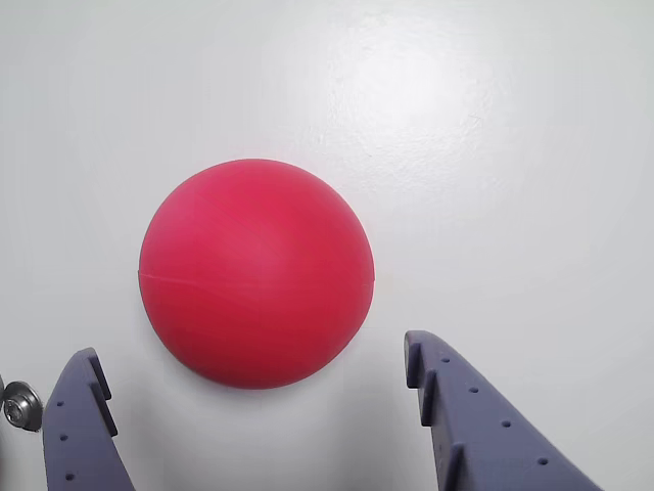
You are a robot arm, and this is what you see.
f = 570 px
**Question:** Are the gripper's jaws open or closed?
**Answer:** The gripper's jaws are open.

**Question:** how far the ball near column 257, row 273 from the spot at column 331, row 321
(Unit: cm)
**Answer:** 2.5 cm

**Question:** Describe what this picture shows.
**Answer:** A smooth pinkish-red ball rests on a glossy white surface, with two grey gripper fingers reaching in from the bottom edge and a small metal screw at the lower left.

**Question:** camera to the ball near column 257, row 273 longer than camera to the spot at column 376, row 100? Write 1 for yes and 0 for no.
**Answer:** 0

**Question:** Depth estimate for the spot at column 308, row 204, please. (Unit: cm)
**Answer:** 13.8 cm

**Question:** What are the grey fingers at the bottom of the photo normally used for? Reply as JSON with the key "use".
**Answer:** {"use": "gripping and picking up objects"}

